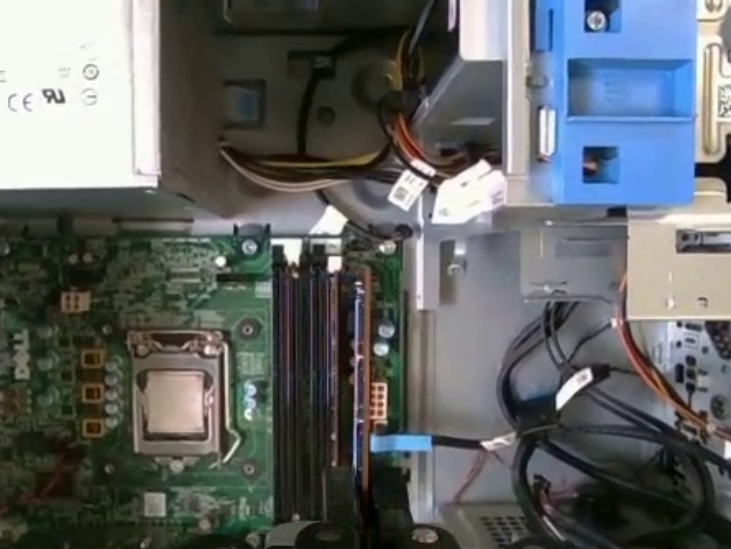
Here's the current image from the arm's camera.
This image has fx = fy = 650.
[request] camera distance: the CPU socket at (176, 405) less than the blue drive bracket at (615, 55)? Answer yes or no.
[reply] No.
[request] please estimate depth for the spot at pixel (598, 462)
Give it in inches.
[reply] ~14.1 in.
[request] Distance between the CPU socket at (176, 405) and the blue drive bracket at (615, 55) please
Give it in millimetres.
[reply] ~257 mm.
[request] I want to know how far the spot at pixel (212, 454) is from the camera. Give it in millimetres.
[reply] ~338 mm.
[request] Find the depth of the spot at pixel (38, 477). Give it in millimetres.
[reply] ~333 mm.
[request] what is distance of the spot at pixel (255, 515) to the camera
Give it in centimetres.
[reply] ~34.3 cm.
